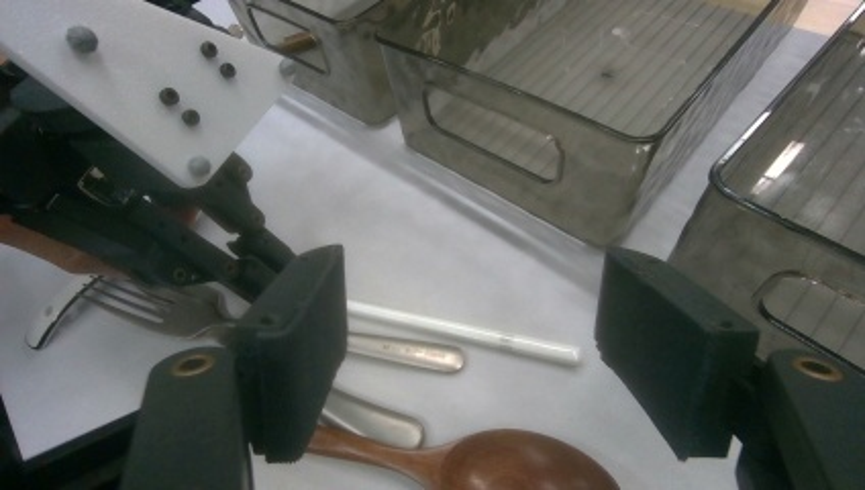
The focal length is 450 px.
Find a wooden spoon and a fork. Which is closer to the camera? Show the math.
Wooden spoon: pixel (511, 462), depth ≈ 16.2 cm
Fork: pixel (131, 301), depth ≈ 23.4 cm
Compare the depths: 16.2 < 23.4
Closer to the camera: wooden spoon
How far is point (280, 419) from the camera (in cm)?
6.8
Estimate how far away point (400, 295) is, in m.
0.230
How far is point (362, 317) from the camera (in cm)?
22.5
